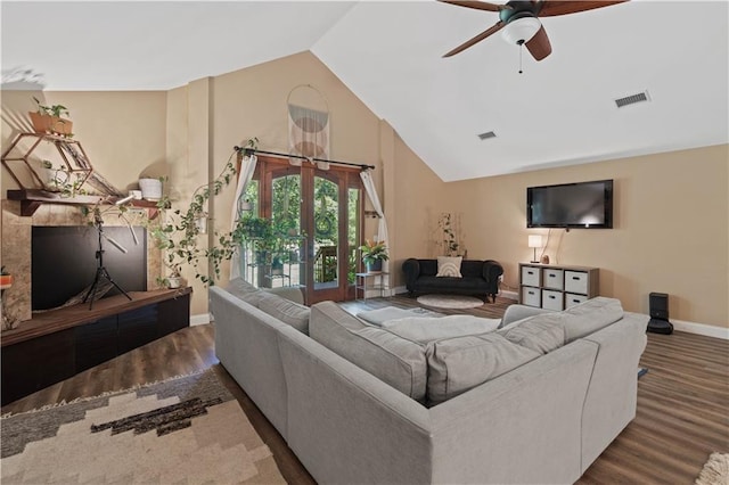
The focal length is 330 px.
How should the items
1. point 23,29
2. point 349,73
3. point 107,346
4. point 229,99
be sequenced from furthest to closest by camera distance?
point 349,73
point 229,99
point 107,346
point 23,29

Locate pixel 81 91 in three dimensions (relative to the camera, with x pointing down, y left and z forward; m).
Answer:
(-1.60, 2.99, 3.53)

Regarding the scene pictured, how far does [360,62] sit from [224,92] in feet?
6.77

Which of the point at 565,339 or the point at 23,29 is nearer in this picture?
the point at 565,339

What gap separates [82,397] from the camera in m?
2.47

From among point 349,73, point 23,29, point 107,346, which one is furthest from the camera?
point 349,73

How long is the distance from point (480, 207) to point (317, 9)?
4580 millimetres

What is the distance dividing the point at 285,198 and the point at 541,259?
14.4 feet

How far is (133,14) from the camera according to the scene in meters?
2.42

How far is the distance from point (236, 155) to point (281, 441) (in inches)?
156

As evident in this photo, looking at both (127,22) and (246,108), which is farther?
(246,108)

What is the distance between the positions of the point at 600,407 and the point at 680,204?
4.07m

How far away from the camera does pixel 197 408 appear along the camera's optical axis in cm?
231

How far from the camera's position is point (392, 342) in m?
1.34

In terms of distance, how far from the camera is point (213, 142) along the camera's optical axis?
4.57 metres

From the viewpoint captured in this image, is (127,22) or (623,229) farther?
(623,229)

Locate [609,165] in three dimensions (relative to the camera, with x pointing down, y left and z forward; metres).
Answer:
(-1.14, -3.64, 4.94)

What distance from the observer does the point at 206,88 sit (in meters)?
4.43

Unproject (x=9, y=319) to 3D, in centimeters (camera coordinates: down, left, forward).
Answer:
(60, 276, 259)

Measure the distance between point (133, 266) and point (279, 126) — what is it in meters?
2.79

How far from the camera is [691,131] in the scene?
4004mm

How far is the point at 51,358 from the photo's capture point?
267 centimetres

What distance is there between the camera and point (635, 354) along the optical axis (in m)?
1.98
